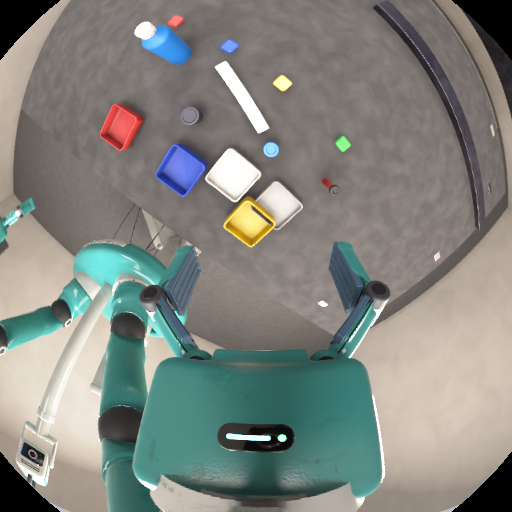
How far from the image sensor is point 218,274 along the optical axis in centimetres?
166.6

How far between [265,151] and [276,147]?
0.023 m

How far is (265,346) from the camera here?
2436mm

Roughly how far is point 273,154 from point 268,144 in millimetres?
23

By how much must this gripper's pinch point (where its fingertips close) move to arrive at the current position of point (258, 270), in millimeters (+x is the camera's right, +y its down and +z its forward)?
(2, 42, 430)

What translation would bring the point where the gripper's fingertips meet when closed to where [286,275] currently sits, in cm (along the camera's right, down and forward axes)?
(8.6, 5.8, 43.8)

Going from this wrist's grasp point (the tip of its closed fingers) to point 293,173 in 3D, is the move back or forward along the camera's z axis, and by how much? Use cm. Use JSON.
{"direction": "forward", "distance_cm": 26.0}

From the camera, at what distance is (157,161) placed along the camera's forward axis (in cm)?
38.0

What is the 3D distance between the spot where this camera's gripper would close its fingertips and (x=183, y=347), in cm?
8.2

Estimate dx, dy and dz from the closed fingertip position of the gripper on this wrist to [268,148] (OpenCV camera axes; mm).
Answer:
(19, -210, 202)

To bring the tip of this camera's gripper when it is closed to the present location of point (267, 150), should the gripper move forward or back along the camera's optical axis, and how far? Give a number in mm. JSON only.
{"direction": "forward", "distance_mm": 204}

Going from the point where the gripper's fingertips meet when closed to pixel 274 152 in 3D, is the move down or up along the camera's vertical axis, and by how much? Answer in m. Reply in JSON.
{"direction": "up", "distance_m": 0.203}

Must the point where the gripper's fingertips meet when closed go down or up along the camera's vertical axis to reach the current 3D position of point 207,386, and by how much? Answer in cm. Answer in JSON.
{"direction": "down", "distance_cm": 3.6}

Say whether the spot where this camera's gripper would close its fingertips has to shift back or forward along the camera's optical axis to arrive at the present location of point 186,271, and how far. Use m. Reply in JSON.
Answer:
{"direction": "back", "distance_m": 0.018}

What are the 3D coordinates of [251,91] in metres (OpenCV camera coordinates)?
(-0.009, -0.330, 0.291)

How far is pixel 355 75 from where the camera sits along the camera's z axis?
9.56 inches

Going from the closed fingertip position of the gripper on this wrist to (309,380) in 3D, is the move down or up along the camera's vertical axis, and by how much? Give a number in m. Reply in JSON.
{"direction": "down", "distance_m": 0.034}

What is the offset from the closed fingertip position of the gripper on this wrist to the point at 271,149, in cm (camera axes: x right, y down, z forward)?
(2.5, -20.8, 20.3)

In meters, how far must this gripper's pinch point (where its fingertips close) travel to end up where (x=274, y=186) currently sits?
0.319

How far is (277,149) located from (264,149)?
25 mm
